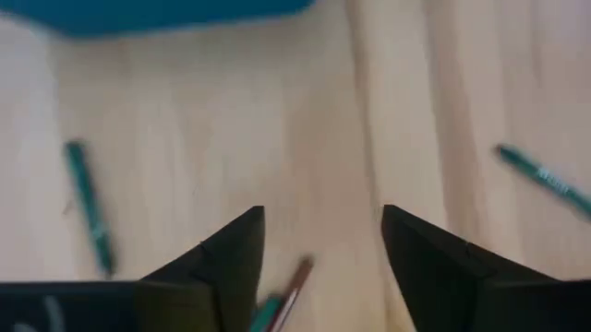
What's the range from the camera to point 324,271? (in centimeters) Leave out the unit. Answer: 18.9
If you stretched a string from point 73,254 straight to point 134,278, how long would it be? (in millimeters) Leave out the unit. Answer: 41
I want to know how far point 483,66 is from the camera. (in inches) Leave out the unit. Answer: 7.5
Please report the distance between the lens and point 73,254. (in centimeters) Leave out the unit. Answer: 18.4
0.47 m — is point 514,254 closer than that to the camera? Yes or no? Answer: yes
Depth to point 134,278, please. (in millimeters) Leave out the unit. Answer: 185
